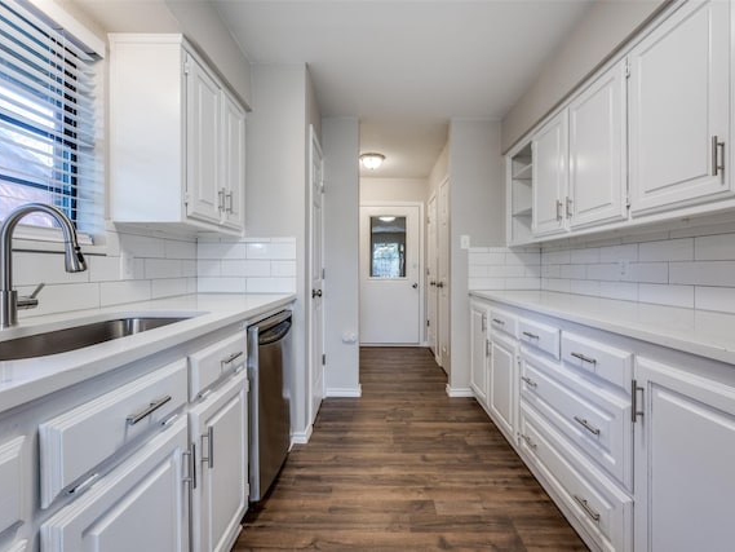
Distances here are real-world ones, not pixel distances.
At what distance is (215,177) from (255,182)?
42cm

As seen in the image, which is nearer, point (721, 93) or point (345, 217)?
point (721, 93)

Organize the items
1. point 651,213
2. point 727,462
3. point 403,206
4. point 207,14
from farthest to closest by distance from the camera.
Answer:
point 403,206 → point 207,14 → point 651,213 → point 727,462

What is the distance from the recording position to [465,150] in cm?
302

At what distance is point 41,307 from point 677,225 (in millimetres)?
2473

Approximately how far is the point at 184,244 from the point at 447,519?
196cm

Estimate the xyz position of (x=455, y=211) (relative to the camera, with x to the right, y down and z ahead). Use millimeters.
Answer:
(748, -547, 3005)

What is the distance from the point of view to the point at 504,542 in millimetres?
1390

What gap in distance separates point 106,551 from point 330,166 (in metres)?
2.69

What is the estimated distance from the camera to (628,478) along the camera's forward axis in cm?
110

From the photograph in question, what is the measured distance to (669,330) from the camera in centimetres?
101

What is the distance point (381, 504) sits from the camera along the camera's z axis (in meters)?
1.64

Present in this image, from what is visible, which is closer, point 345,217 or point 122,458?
point 122,458

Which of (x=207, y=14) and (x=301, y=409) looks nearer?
(x=207, y=14)

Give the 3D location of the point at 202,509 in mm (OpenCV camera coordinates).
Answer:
(-498, 708, 1115)

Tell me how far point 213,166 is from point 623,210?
198cm

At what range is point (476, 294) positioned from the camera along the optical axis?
2.79m

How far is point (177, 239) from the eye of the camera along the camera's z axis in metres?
2.07

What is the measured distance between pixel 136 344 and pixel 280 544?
109cm

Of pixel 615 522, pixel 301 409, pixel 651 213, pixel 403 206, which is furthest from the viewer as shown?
pixel 403 206

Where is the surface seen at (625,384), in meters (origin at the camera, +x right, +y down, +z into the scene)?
(0.83, 0.35, 1.11)

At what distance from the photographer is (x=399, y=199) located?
5026mm

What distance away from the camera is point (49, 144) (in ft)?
4.42
